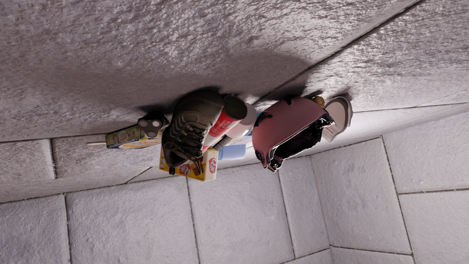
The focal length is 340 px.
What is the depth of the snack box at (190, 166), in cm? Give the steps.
Edges: (159, 162), (217, 164)
Real size parallel to the image plane ≈ 20.5 cm
Apparent size = √((217 − 159)² + (164 − 162)²) = 58 px
Depth = focal length × real size / apparent size = 340 × 20.5 / 58 = 120.2 cm
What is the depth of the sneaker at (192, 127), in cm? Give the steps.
Edges: (201, 89), (173, 175)
Real size parallel to the image plane ≈ 20.4 cm
Apparent size = √((201 − 173)² + (175 − 89)²) = 90 px
Depth = focal length × real size / apparent size = 340 × 20.4 / 90 = 77.1 cm
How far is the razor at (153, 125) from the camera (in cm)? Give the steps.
Edges: (143, 131), (163, 114)
Real size parallel to the image plane ≈ 6.5 cm
Apparent size = √((163 − 143)² + (131 − 114)²) = 26 px
Depth = focal length × real size / apparent size = 340 × 6.5 / 26 = 85.0 cm
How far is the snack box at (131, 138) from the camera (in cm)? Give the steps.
Edges: (105, 136), (161, 136)
Real size parallel to the image plane ≈ 16.8 cm
Apparent size = 161 − 105 = 56 px
Depth = focal length × real size / apparent size = 340 × 16.8 / 56 = 102.0 cm
